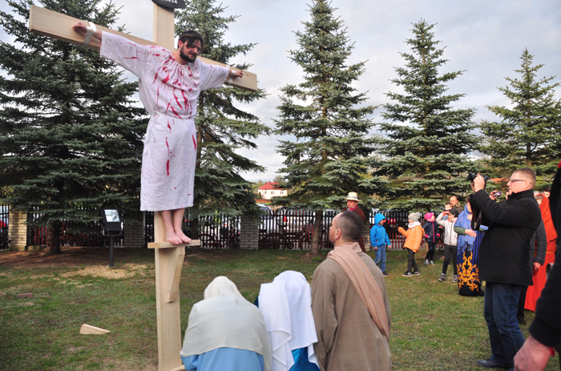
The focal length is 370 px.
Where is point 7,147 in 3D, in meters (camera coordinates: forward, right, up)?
(10.21, -7.60, 1.07)

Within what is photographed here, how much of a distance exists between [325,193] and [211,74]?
9.93 meters

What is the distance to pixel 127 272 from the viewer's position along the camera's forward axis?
32.3 ft

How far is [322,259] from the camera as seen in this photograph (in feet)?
42.5

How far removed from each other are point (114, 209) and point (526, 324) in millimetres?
9696

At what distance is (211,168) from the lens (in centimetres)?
1229

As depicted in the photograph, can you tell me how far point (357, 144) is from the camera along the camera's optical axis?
1331 cm

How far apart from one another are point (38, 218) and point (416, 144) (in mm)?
13739

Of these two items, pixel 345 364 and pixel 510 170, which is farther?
pixel 510 170

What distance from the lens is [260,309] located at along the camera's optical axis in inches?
106

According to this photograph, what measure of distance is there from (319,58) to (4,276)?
38.5ft

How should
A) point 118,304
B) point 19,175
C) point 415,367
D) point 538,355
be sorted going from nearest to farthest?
1. point 538,355
2. point 415,367
3. point 118,304
4. point 19,175

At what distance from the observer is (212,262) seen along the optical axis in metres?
11.8

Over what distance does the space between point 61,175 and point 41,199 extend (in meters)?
1.27

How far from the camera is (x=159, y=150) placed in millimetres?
3373

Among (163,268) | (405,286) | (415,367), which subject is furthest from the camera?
(405,286)

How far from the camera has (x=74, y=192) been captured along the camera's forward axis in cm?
1096

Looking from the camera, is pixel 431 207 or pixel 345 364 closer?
pixel 345 364

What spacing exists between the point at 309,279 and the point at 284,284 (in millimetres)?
7108

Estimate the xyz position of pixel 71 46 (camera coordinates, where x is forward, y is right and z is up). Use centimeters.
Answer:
(1123, -639, 424)

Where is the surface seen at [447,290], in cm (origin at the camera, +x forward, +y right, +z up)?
(837, 381, -240)

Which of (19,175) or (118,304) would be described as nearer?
(118,304)

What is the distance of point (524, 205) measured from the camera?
379cm
